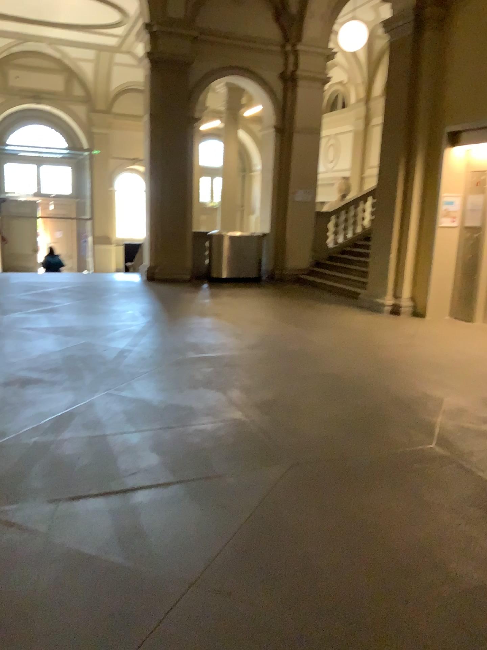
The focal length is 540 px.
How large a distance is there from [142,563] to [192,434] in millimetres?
1333

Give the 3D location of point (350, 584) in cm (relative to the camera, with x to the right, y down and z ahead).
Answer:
(42, 103, 215)

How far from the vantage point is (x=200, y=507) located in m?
2.65

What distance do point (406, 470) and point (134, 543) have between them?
1.63 m

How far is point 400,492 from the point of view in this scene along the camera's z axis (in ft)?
9.46

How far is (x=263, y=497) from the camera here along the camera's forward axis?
2.76 metres

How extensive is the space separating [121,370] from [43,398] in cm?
85

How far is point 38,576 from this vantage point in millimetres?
2117

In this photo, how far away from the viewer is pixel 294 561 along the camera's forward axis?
2.27 meters

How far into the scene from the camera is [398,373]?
4.97 meters

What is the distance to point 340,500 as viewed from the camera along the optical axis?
277 cm

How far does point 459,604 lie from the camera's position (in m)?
2.06

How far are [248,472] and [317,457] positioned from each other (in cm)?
48

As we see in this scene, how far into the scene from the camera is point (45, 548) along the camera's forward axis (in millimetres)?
2287

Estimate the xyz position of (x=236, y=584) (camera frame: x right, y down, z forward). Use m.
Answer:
(-0.03, 1.01, 2.11)

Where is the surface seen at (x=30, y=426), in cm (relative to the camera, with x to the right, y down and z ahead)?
(-140, 67, 354)
